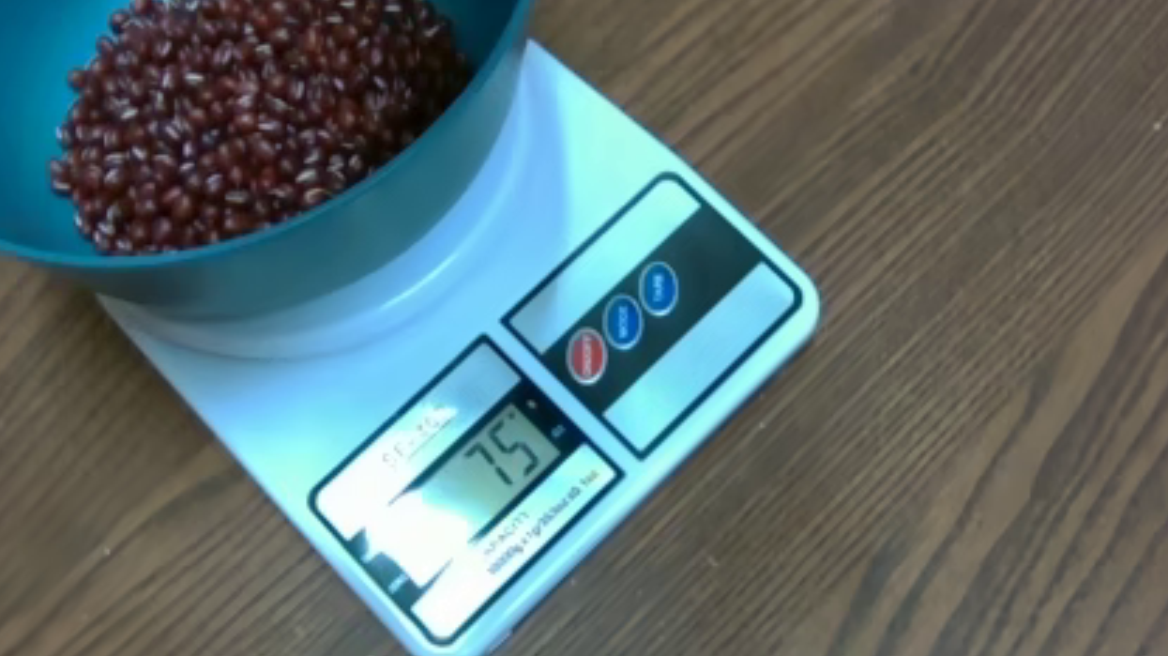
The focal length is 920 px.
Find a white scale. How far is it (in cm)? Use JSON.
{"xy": [460, 412], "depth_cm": 25.2}
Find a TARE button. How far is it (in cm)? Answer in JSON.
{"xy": [620, 311], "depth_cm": 25.8}
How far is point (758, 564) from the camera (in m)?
0.252
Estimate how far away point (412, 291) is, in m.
0.253
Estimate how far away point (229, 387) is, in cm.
25.8
